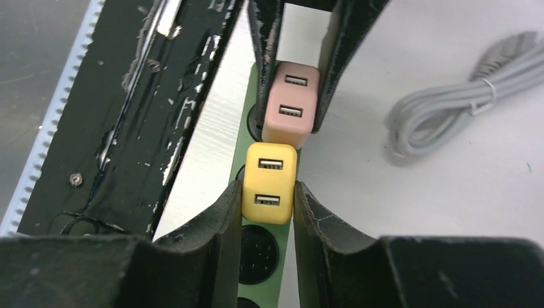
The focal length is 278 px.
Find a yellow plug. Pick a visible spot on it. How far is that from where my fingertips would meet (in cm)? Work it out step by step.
Where the fingertips would meet: at (267, 186), depth ≈ 15.0 cm
Yellow plug: at (269, 183), depth ≈ 13.4 cm
Forward = object depth - fingertip depth = 13.4 - 15.0 = -1.6 cm
Right of the fingertips ≈ 0.1 cm
Down from the fingertips ≈ -0.3 cm
Total distance = √(forward² + right² + down²) = √((-1.6)² + 0.1² + (-0.3)²) = 1.6 cm
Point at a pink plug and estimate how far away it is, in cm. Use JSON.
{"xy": [289, 106], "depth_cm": 14.6}
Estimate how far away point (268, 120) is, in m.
0.14
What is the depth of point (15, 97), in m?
0.26
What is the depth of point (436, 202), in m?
0.26
